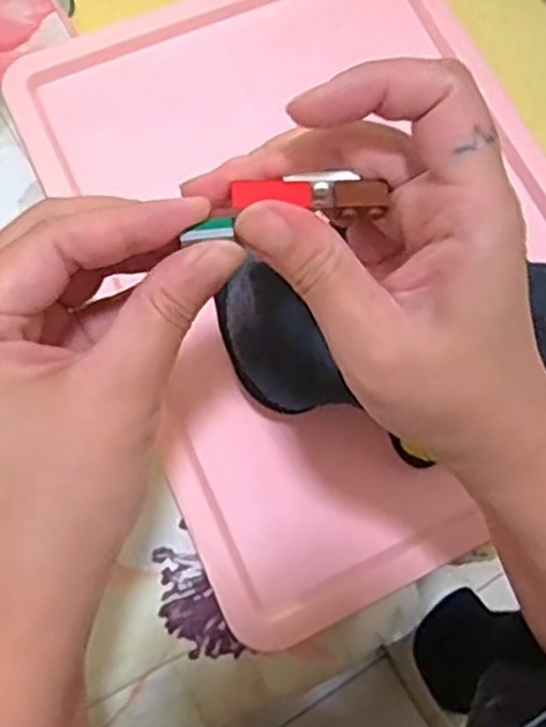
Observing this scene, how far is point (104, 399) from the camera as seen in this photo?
217 mm

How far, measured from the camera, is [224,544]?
340 mm

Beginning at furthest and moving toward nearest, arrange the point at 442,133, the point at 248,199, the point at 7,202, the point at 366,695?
the point at 366,695 > the point at 7,202 > the point at 248,199 > the point at 442,133

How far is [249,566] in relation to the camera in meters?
0.34

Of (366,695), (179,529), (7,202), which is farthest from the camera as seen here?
(366,695)

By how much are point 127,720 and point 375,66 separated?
27.6 cm

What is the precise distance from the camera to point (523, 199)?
0.39 metres

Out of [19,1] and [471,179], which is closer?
[471,179]

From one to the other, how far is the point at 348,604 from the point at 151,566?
0.278ft

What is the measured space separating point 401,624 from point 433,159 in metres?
0.23

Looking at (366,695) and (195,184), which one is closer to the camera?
(195,184)

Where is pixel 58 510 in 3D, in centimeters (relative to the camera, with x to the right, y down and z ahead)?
(-5.8, 3.9, 21.2)

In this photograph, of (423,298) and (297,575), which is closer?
(423,298)

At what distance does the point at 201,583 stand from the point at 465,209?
204mm

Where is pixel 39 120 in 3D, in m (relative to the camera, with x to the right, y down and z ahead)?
(-0.118, -0.123, 0.378)

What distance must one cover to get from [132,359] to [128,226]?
3.8cm

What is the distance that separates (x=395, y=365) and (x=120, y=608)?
18.2 centimetres

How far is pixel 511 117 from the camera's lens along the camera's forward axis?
15.87 inches

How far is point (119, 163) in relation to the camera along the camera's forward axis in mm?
384

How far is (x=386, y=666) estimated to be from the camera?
0.77 meters

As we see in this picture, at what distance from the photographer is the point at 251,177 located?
231 mm

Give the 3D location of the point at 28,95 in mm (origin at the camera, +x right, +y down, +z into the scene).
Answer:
(-124, -136, 378)

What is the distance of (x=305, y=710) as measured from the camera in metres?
0.76
